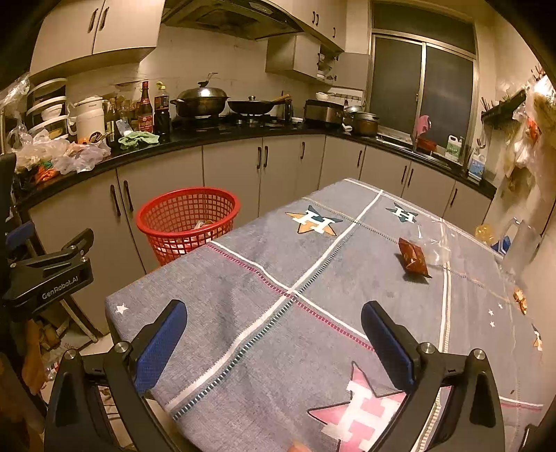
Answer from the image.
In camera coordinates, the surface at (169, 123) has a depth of 858 mm.
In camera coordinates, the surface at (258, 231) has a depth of 339 mm.
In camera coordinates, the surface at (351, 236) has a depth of 361 mm.
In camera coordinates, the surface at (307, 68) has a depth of 1366 mm.
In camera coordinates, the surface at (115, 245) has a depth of 700 mm.
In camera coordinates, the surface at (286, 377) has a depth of 161 mm.
